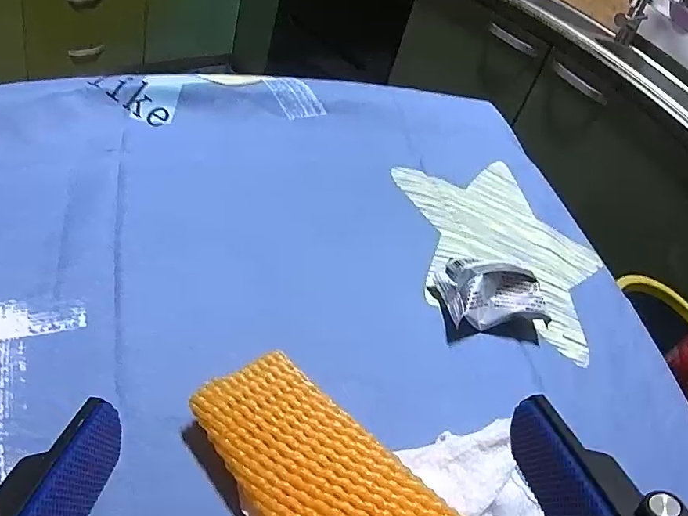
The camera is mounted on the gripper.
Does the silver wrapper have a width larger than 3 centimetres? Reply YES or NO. YES
